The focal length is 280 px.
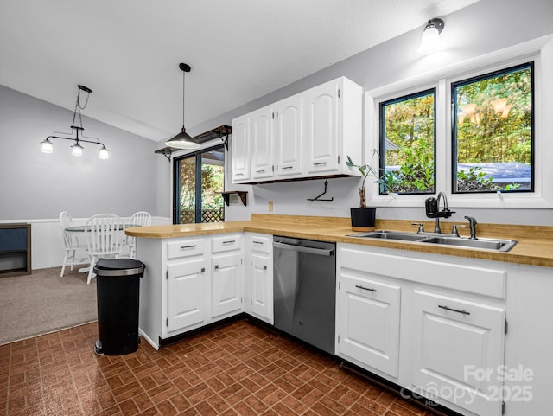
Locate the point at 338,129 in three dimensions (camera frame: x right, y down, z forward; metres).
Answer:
(0.51, -0.65, 2.29)

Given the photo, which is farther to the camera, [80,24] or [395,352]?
[80,24]

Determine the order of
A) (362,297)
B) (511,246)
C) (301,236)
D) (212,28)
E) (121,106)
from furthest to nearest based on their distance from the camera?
(121,106), (212,28), (301,236), (362,297), (511,246)

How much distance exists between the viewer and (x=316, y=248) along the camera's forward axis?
2.02 metres

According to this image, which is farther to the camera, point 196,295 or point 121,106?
point 121,106

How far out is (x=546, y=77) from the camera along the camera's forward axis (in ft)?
5.47

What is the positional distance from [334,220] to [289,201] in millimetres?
644

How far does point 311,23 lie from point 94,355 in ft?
10.2

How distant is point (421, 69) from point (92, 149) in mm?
5570

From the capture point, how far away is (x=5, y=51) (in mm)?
3527

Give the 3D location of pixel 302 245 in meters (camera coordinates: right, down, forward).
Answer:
(0.20, 0.28, 2.12)

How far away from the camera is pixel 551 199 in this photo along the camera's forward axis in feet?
5.42

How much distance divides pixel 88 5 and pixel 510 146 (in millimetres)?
3639

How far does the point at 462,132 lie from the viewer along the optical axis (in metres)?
2.05

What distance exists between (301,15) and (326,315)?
2.31 m

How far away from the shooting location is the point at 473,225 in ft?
5.79

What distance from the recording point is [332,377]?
1.82 metres

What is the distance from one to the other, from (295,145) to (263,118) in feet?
1.84

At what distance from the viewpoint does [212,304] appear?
2.47 metres

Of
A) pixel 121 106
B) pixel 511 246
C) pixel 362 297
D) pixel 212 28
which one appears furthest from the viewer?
pixel 121 106

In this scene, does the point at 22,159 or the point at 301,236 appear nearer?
the point at 301,236

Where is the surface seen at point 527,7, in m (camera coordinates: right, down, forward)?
(1.55, -1.24, 1.73)

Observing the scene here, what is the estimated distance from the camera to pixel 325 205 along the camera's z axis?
2.81 metres
